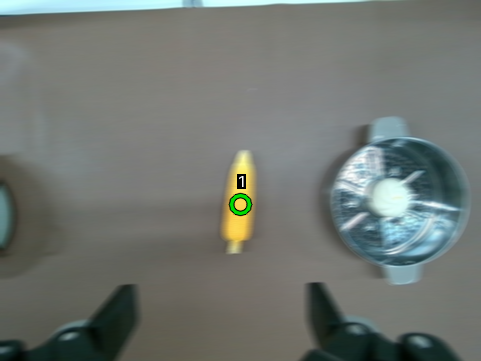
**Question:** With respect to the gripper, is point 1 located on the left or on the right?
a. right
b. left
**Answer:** a.

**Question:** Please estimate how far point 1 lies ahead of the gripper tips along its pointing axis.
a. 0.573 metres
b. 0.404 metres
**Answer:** b.

